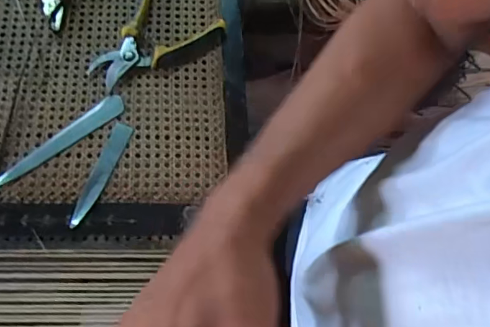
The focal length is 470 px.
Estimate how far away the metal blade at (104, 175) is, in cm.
57.2
